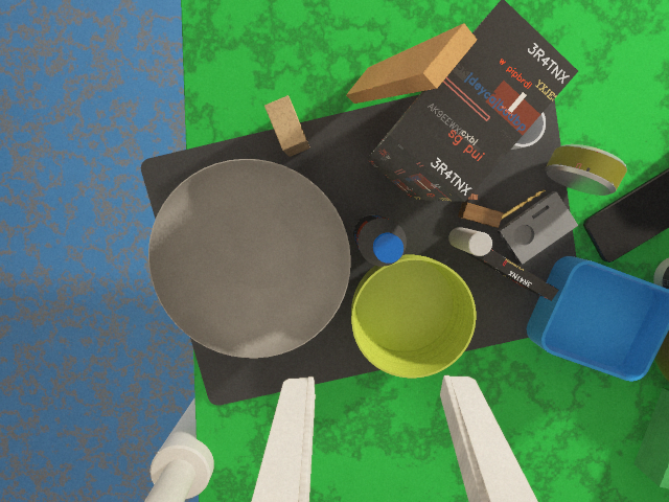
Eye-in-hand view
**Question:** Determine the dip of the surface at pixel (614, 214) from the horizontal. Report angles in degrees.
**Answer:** 0

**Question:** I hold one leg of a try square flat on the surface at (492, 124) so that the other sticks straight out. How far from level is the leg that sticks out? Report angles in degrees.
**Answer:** 90

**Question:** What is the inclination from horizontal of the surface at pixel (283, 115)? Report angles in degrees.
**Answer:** 0

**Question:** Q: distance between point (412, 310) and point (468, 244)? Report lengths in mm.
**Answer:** 137

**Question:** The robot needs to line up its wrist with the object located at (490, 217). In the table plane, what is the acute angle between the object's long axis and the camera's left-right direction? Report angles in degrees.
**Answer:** 15

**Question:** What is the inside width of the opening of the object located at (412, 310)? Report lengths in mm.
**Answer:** 154

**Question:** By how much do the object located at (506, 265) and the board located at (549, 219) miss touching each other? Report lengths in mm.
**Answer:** 8

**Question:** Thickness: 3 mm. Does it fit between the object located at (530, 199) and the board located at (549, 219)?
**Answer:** Yes.

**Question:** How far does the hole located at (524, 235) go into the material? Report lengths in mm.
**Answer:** 8

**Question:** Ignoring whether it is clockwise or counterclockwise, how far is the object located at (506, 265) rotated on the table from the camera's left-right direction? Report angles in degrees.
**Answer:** 30

